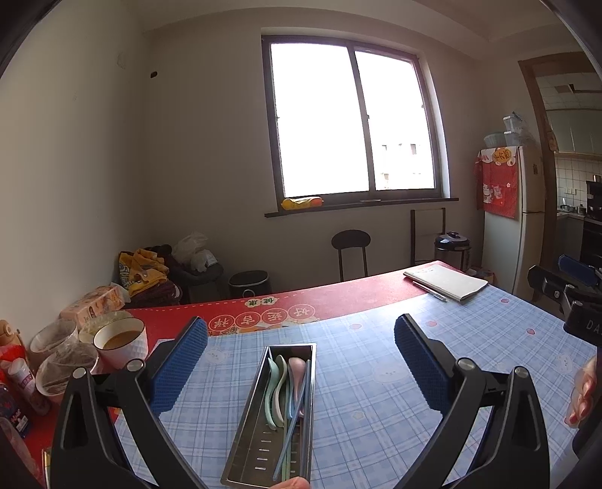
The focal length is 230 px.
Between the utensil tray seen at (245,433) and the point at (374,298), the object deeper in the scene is the point at (374,298).
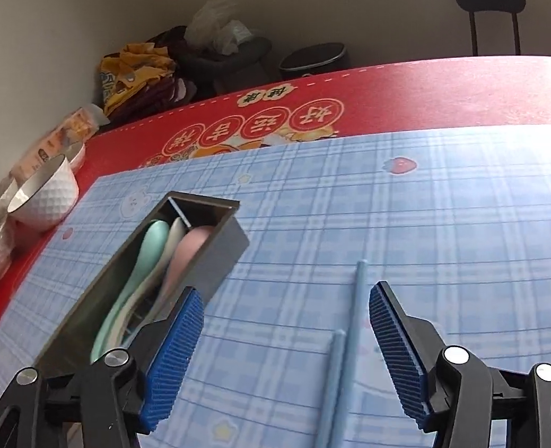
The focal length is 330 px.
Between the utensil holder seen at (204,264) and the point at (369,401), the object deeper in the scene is the utensil holder seen at (204,264).
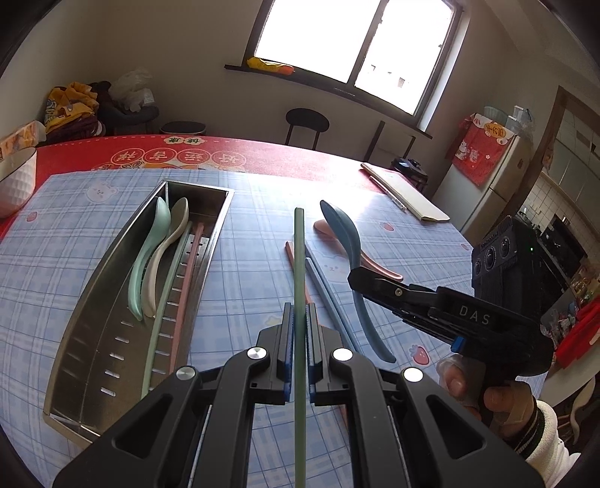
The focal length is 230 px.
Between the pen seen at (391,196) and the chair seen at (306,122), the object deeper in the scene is the chair.
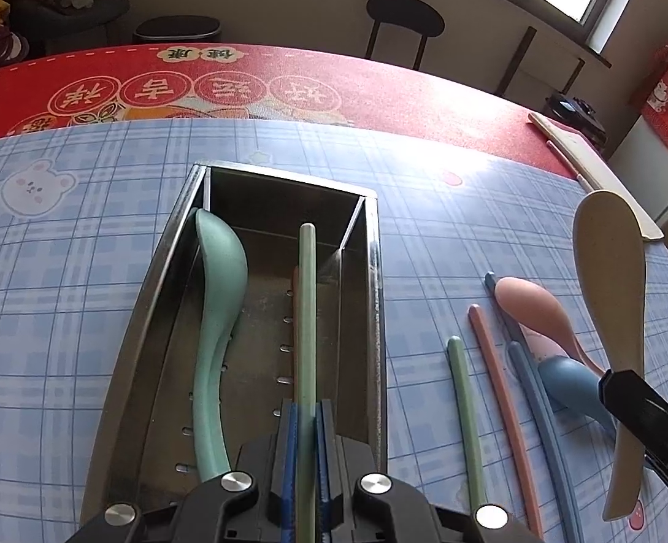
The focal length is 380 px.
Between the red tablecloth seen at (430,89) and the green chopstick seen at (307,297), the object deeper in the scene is the red tablecloth.
